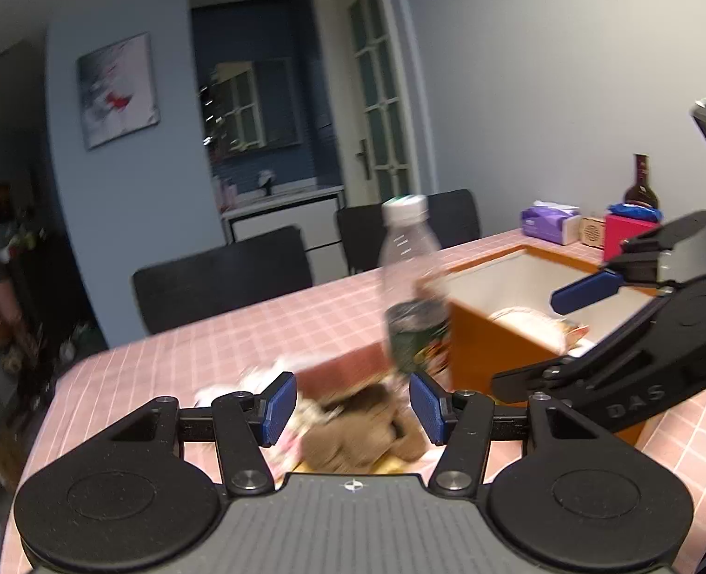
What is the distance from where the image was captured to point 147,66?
1354mm

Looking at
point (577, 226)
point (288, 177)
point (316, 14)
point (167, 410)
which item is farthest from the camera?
point (288, 177)

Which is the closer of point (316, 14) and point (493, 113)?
point (493, 113)

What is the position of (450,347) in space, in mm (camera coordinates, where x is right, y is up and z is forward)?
(99, -61, 339)

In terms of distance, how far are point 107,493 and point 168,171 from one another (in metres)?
1.946

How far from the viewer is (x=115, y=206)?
60.32 inches

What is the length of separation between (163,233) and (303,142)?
4.062ft

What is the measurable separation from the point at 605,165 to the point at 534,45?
381mm

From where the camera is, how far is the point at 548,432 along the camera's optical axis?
2.72 inches

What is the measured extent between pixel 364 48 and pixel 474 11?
38.07 inches

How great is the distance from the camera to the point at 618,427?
0.252 feet

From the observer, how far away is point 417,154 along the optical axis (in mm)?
1331

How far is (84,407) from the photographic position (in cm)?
41.2

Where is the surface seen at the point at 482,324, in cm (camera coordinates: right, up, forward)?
(11.1, -3.2, 28.4)

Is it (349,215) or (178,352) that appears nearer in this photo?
(178,352)

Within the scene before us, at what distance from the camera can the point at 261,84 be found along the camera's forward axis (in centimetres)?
212.6

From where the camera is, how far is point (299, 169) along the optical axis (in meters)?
2.459

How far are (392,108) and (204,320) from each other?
141.7 cm

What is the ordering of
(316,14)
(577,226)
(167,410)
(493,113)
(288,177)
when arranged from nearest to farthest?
(167,410), (577,226), (493,113), (316,14), (288,177)

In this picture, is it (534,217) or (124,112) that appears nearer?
(534,217)

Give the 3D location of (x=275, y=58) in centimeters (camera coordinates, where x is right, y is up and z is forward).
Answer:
(-56.0, 165.7, 208.4)

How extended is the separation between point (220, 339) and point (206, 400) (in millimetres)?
254

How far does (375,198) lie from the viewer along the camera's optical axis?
2056mm
